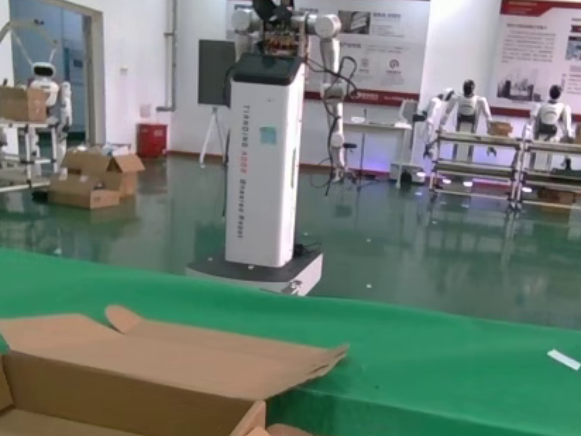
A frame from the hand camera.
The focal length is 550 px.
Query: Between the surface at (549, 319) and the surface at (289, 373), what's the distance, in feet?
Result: 9
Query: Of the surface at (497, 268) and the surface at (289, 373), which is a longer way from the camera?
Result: surface at (497, 268)
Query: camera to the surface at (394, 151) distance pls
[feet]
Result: 21
